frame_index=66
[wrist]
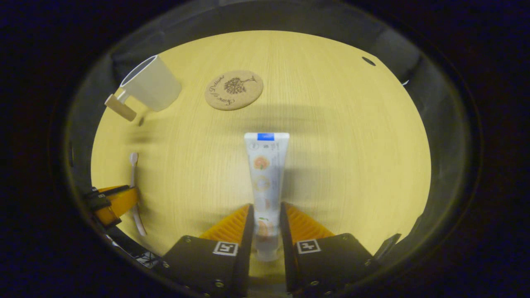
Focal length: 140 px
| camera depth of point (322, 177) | 5.8 inches |
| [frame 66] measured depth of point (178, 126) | 6.6 inches |
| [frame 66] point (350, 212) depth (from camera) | 5.2 inches |
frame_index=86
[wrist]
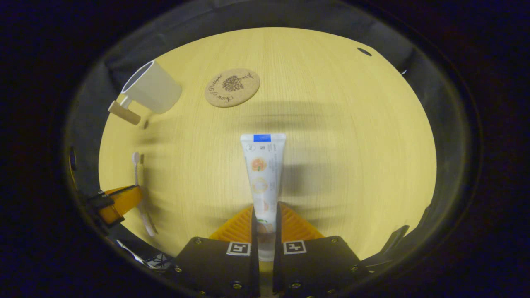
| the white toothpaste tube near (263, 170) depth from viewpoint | 4.2 inches |
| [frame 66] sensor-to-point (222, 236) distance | 3.1 inches |
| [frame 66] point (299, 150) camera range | 6.1 inches |
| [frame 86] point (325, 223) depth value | 5.2 inches |
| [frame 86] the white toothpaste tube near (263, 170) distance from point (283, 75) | 6.9 inches |
